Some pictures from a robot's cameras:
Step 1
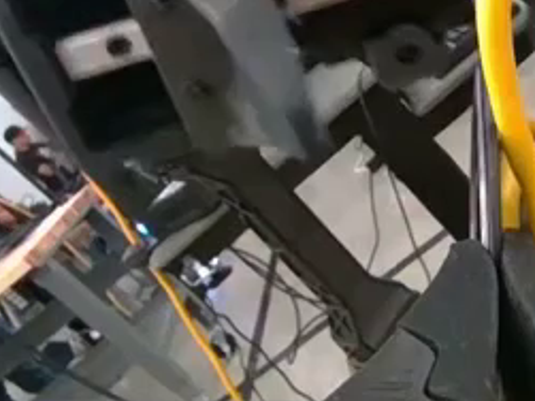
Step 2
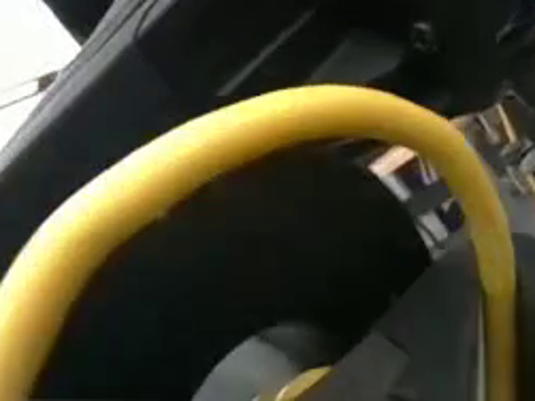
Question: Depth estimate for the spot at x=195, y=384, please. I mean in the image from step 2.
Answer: 0.080m

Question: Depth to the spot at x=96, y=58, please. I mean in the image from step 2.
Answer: 0.096m

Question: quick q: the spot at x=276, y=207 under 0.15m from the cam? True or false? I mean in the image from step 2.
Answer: true

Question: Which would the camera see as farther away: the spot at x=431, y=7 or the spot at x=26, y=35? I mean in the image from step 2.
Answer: the spot at x=26, y=35

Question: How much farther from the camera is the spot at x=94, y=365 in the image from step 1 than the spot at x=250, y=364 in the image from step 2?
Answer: 3.164m

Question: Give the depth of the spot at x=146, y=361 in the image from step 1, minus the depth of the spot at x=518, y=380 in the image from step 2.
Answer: 2.788m

